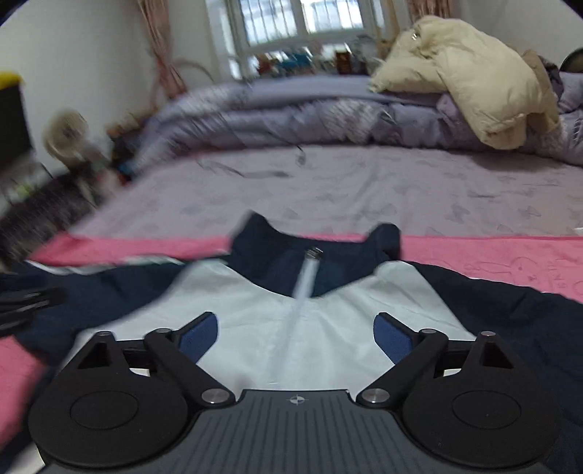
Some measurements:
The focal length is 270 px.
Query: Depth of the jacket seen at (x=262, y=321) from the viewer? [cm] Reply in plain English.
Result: Along the camera's viewing axis, the jacket seen at (x=262, y=321) is 23.4 cm out.
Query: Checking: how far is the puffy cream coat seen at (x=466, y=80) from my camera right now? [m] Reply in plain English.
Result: The puffy cream coat seen at (x=466, y=80) has a depth from the camera of 0.455 m.
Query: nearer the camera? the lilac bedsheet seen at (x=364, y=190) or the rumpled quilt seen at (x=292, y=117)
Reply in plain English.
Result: Looking at the lilac bedsheet seen at (x=364, y=190) and the rumpled quilt seen at (x=292, y=117), what sits nearer the lens is the lilac bedsheet.
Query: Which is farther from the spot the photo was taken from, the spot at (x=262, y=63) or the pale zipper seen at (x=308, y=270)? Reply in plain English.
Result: Checking the spot at (x=262, y=63) against the pale zipper seen at (x=308, y=270), the farther from the camera turns out to be the spot at (x=262, y=63).
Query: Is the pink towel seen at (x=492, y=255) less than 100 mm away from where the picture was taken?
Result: no
